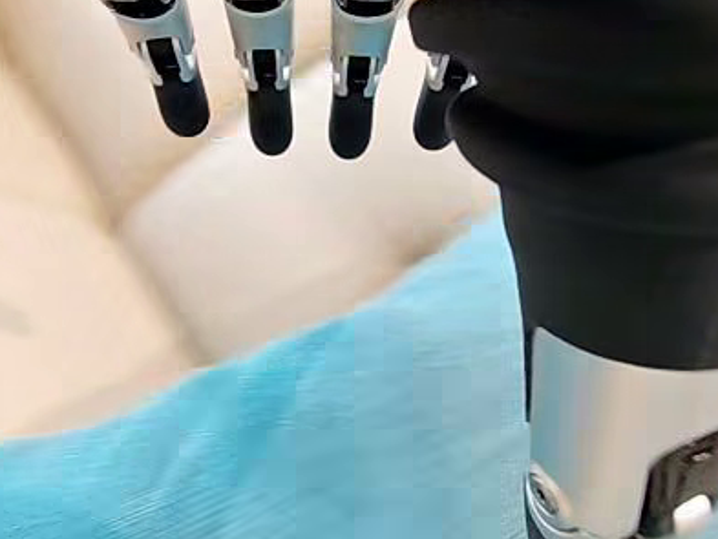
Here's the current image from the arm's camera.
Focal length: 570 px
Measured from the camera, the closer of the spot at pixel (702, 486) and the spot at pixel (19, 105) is the spot at pixel (702, 486).
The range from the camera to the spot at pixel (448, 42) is 0.064 m.
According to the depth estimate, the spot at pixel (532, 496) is 0.087 m from the camera.
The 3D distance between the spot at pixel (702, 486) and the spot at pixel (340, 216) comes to 0.402 m.
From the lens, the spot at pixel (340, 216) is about 0.465 m away.
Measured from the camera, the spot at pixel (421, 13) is 0.066 m away.
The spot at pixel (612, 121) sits 0.056 m from the camera.
